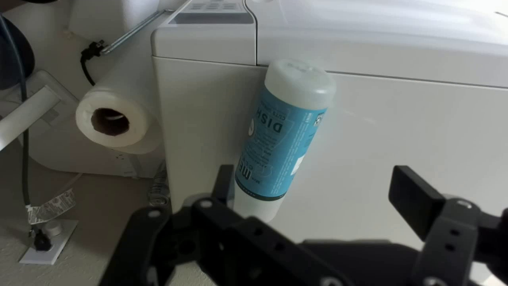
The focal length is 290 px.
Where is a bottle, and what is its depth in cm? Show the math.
Pixel: (283, 143)
Edge pixels: (248, 129), (307, 149)
Apparent size = sqrt((307 - 248)^2 + (149 - 129)^2) = 62 px
Physical size: about 5.9 cm
Distance from the camera = focal length * physical size / apparent size = 290 * 5.9 / 62 = 27.6 cm
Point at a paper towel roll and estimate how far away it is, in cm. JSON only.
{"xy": [115, 119], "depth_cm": 36.5}
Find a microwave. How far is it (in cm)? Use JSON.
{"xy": [397, 131], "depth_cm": 31.4}
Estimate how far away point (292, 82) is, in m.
0.233
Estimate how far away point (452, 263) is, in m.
0.077
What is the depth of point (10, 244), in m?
0.644
